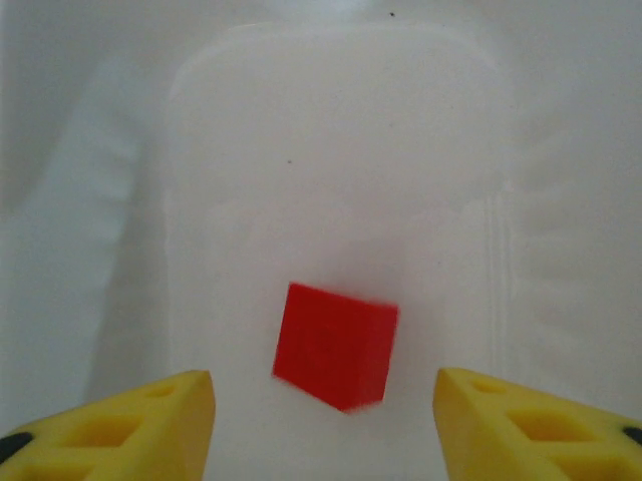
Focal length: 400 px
Query: depth of the spot at (398,317)
(in inches) A rough figure will do.
Result: Estimated at 6 inches.
Query: So how far is the spot at (275,457) from the spot at (398,317) in inches? A rough figure will do.
Result: Estimated: 3 inches.
Query: What's the distance from my viewpoint to the spot at (30,227) in inches? A rough figure will do.
Result: The camera is 4 inches from the spot at (30,227).
Query: Is it more than 3 inches from the camera to the spot at (42,352)? True or false?
Result: true
